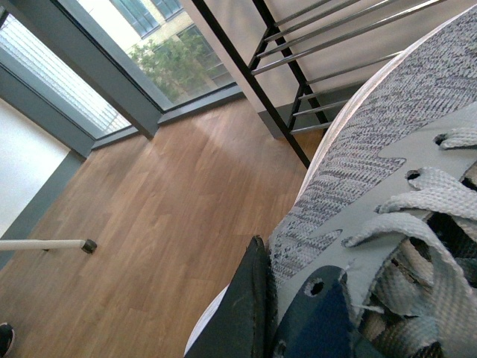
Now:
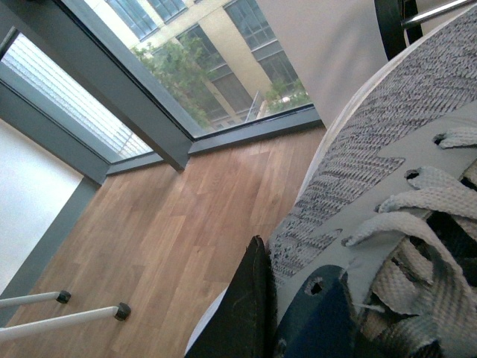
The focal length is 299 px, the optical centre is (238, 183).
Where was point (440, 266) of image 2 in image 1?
on the gripper
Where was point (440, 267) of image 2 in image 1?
on the gripper
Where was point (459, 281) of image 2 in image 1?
on the gripper
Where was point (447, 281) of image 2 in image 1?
on the gripper
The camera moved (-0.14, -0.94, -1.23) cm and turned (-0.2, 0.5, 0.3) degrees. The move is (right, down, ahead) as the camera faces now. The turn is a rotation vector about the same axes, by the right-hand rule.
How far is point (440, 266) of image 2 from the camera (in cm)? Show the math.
Same point in image 1: it moves with the camera, so can't triangulate
Depth by eye ~ 6.8 cm
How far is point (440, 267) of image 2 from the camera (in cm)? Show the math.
Same point in image 1: it moves with the camera, so can't triangulate
Depth by eye ~ 6.8 cm
